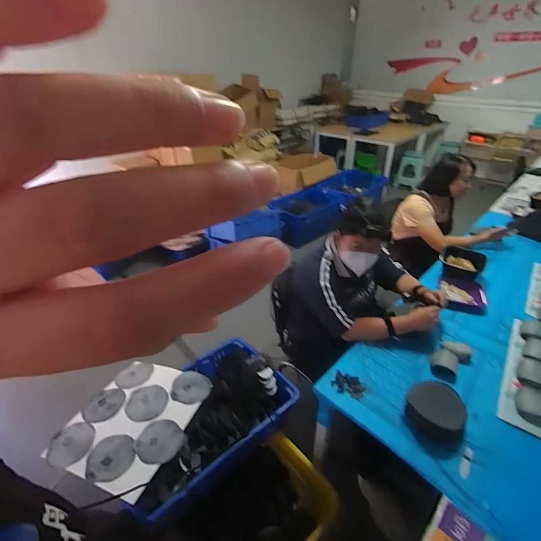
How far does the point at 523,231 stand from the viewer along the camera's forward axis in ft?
6.96

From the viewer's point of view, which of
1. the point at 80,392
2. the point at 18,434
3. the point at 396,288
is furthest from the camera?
the point at 396,288

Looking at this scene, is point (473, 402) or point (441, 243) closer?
point (473, 402)

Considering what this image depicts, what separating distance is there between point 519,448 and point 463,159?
4.984 feet

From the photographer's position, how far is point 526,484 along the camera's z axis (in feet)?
2.75

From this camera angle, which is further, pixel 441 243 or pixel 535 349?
pixel 441 243

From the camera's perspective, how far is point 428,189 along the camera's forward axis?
1.92 m

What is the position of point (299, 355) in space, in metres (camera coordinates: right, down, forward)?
(0.134, 0.400, 1.504)

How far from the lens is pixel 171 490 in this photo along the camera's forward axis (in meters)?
1.11

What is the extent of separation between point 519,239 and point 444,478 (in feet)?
5.44

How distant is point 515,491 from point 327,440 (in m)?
0.85

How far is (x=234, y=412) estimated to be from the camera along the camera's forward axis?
4.133ft

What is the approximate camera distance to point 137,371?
135.3 centimetres

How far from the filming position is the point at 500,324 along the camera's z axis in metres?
1.36

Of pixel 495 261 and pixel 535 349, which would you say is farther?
pixel 495 261

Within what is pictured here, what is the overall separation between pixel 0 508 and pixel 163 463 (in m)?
0.84

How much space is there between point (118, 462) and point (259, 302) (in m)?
0.90

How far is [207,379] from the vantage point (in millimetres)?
1322

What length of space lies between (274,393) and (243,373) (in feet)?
0.55

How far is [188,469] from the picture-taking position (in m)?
1.10

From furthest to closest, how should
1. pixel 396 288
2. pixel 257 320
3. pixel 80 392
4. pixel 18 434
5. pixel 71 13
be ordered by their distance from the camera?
pixel 257 320 → pixel 396 288 → pixel 80 392 → pixel 18 434 → pixel 71 13

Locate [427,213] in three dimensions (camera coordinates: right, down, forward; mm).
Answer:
(912, -331, 1868)

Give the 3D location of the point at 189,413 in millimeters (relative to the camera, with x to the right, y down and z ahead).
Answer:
(-301, 533, 1194)
